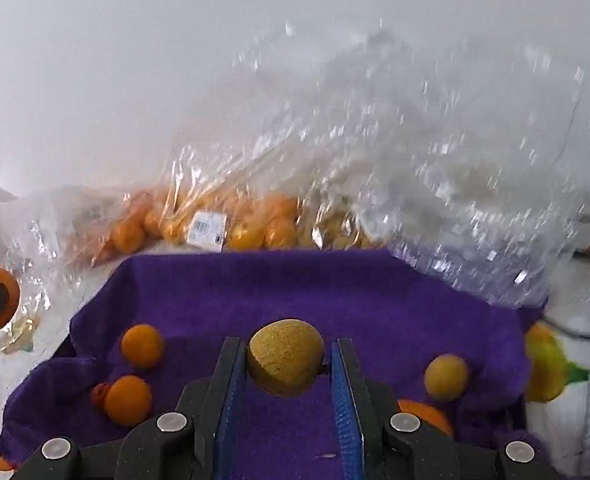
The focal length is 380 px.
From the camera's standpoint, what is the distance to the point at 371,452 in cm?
7.0

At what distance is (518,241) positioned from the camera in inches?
9.18

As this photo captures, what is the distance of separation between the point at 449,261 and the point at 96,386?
26.9 cm

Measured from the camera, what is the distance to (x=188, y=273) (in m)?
0.334

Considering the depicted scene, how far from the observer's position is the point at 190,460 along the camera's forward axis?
6.8 centimetres

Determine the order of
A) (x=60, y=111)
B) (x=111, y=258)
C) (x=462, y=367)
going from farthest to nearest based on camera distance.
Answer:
(x=60, y=111) → (x=111, y=258) → (x=462, y=367)

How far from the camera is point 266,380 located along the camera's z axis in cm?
11.2

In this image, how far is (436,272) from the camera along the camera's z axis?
251 millimetres

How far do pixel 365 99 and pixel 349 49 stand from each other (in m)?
0.089

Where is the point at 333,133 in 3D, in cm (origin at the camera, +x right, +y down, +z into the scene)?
(3.8, -10.3, 35.9)

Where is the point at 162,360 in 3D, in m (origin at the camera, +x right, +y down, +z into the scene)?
(-0.104, 0.094, 0.277)

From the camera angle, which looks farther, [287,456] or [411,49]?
[411,49]

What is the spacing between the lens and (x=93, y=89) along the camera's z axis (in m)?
0.460

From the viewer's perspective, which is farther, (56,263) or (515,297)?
(56,263)

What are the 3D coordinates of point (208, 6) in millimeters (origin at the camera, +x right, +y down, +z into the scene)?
(-97, -269, 375)

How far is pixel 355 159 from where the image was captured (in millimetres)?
333

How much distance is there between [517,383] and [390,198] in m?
0.176

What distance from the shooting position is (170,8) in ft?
1.253

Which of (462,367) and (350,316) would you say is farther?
(350,316)

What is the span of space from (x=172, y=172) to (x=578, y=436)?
45.8 cm

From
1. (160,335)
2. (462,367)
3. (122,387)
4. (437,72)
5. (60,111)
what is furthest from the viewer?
(60,111)

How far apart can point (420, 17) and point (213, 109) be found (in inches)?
9.56

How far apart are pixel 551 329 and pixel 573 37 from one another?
322 mm
